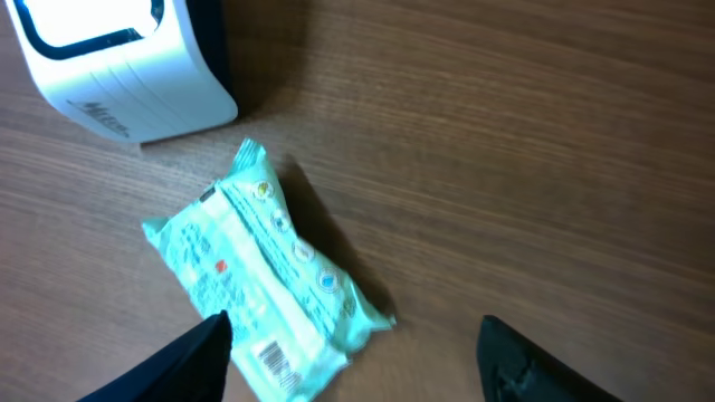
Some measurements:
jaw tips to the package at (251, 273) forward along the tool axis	3.1 in
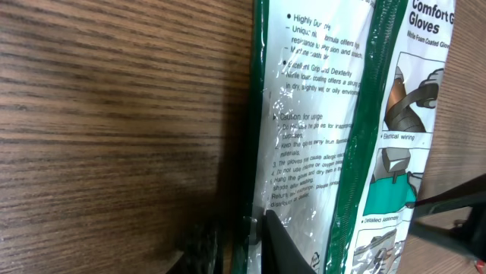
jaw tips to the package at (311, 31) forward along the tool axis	1.3 in
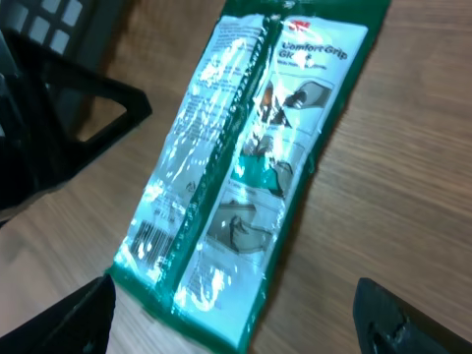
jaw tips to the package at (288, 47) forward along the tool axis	7.2 in
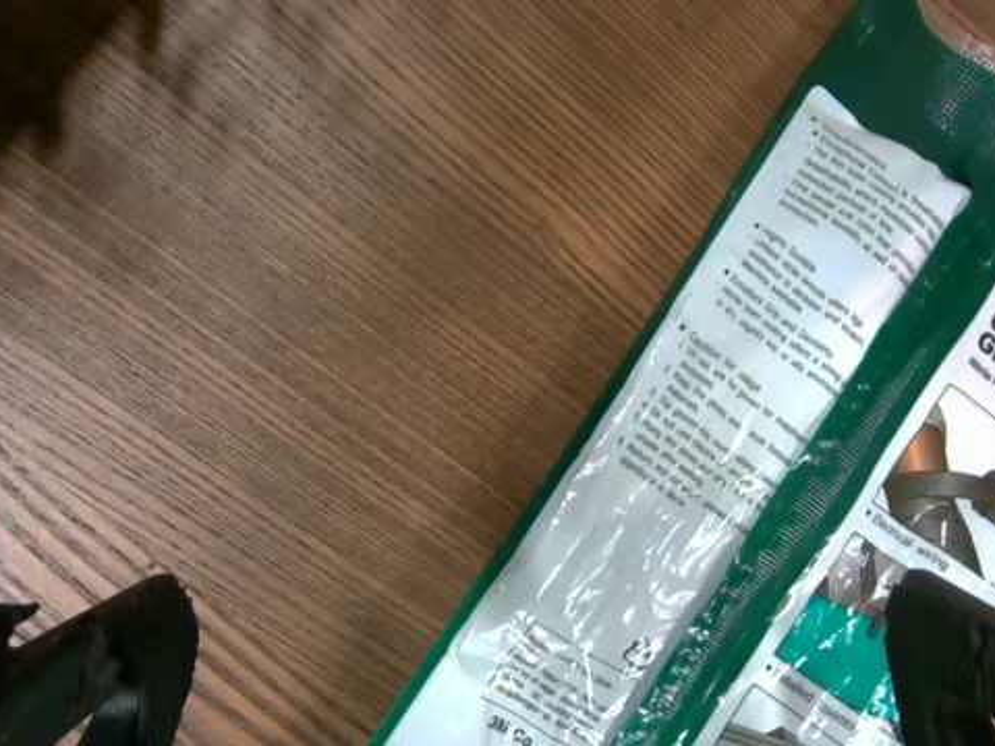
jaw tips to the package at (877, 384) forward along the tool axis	3.4 in
